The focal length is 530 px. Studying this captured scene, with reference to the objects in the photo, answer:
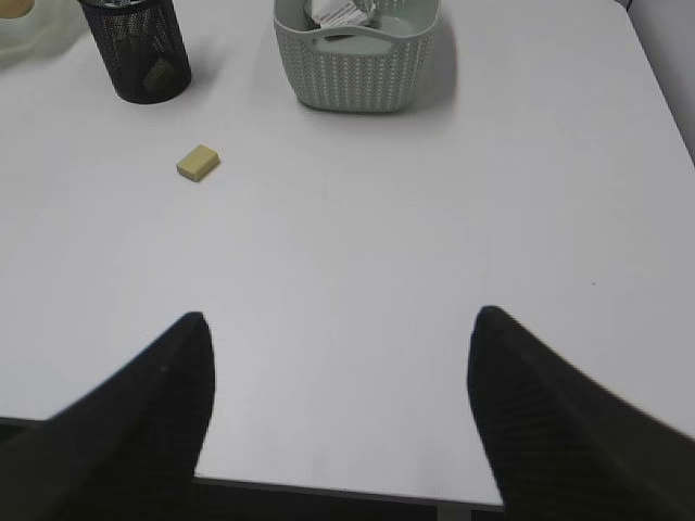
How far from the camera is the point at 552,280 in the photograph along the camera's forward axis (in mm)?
402

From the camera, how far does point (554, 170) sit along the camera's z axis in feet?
1.544

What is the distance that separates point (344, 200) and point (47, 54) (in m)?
0.386

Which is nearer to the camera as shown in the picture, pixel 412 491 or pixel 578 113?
pixel 412 491

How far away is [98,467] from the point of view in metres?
0.067

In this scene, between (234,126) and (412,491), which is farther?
(234,126)

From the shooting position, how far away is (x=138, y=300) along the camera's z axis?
396 millimetres

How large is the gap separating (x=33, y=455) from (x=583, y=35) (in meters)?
0.654

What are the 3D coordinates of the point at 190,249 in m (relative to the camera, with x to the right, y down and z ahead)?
(-0.126, 0.007, 0.423)

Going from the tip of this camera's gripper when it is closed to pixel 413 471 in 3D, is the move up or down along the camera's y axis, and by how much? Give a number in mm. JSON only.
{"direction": "down", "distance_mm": 113}

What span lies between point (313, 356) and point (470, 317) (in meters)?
0.116

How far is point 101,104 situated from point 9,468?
0.534 meters

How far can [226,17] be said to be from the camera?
0.624 meters

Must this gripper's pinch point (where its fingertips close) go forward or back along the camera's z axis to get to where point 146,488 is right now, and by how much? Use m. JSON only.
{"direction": "back", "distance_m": 0.038}

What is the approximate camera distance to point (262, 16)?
0.624 m

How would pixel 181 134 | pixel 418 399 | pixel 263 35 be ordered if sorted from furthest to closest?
pixel 263 35, pixel 181 134, pixel 418 399

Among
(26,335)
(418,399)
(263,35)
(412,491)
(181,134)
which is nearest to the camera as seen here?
(412,491)

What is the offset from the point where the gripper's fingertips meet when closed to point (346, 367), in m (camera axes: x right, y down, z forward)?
(-0.001, 0.061, 0.240)

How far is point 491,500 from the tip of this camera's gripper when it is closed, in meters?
0.243

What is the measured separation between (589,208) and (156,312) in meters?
0.351

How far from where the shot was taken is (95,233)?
0.434m

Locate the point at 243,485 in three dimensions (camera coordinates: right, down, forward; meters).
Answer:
(-0.064, 0.147, 0.321)

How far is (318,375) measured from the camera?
0.358m

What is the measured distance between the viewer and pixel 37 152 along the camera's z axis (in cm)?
49.1

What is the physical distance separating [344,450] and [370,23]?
47.8cm

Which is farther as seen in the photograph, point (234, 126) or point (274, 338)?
point (234, 126)

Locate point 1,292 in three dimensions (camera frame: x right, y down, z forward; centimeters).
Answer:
(-26.0, 3.9, 40.1)
